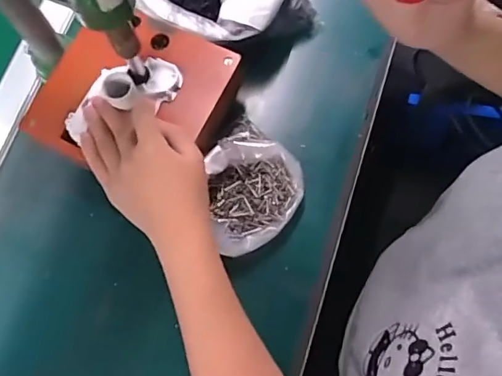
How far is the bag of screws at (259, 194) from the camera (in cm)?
45.9
